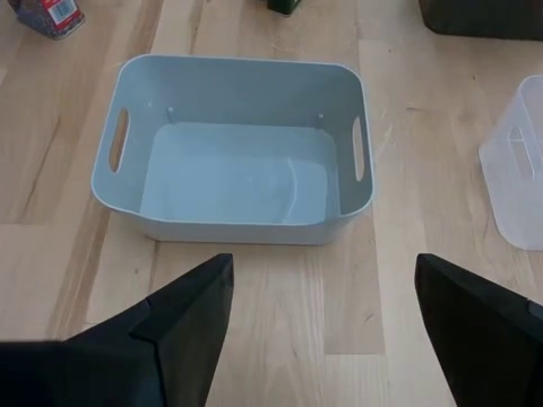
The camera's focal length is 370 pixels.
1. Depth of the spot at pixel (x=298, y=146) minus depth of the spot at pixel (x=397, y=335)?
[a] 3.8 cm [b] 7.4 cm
b
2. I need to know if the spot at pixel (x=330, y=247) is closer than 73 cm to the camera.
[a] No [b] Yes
b
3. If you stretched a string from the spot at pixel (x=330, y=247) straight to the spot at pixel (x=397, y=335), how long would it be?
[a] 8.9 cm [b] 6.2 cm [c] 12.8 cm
a
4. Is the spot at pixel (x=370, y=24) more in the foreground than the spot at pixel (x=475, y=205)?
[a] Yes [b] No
b
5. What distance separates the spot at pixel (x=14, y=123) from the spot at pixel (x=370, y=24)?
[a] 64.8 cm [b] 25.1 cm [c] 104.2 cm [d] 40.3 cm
d
